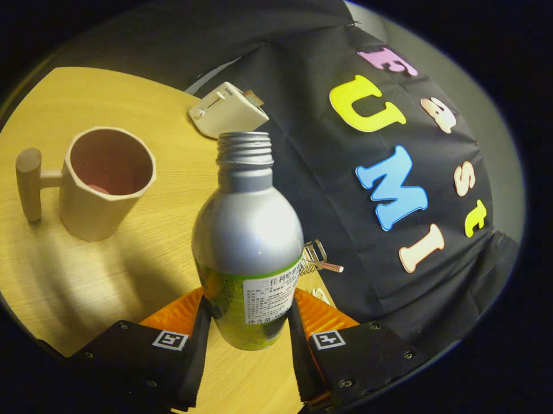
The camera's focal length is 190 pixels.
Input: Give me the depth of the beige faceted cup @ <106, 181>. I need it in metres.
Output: 0.166
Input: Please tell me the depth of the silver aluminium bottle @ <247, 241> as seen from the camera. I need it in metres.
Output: 0.078
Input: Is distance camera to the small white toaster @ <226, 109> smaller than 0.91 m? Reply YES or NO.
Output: YES.
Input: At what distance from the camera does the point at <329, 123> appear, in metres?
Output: 0.682
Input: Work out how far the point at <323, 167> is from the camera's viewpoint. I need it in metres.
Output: 0.717
